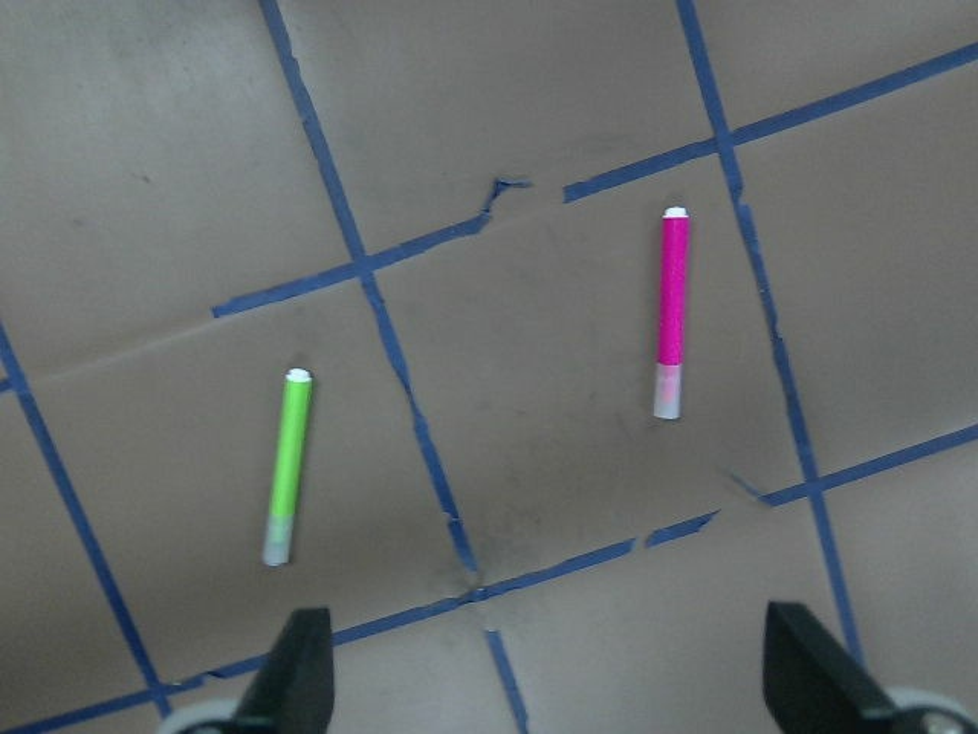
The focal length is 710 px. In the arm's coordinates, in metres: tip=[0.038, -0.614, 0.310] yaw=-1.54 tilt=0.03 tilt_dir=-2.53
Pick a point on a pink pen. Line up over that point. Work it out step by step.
Pink pen: at (674, 220)
Going straight down, the gripper lands at: (503, 399)
Error right in the image: about 0.107 m
Error up in the image: about 0.114 m
Image right, in the arm's axes = (cos(yaw), sin(yaw)) = (cos(-1.54), sin(-1.54)) = (0.031, -1.000)
Image up, in the arm's axes = (-sin(yaw), cos(yaw)) = (1.000, 0.031)
Move = error right * image right + error up * image up = 0.107 * (0.031, -1.000) + 0.114 * (1.000, 0.031) = (0.117, -0.103) m
New position = tip + move = (0.038, -0.614) + (0.117, -0.103) = (0.155, -0.717) m
Length of the move = sqrt(0.117^2 + (-0.103)^2) = 0.156 m
Lined up already (within 0.02 m)? 0.156 >= 0.02, so no
